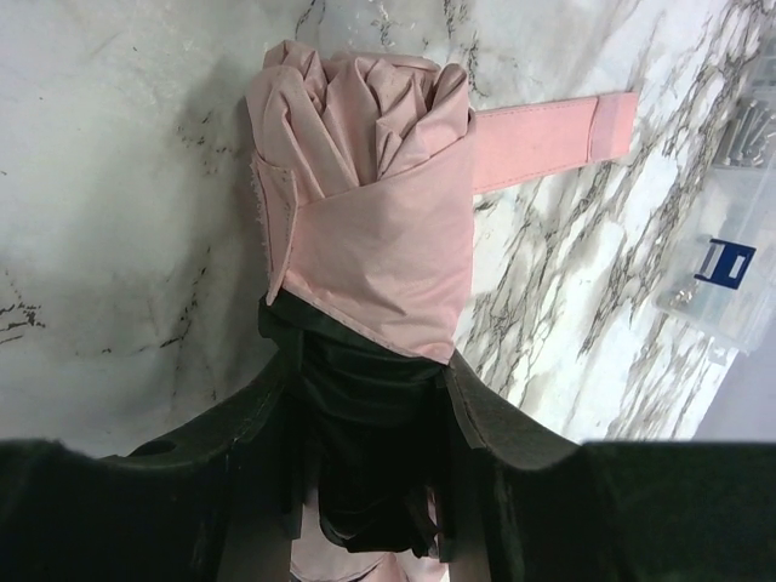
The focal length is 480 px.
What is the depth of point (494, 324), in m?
0.22
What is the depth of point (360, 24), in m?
0.13
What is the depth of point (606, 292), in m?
0.28
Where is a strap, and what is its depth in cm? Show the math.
Pixel: (526, 142)
Opposite edges: (550, 104), (559, 171)
Size in pixels = √((559 - 550)² + (171 - 104)²) = 68 px
Actual size ≈ 2.9 cm
Distance from the camera = focal length × actual size / size in pixels = 480 × 2.9 / 68 = 20.5 cm
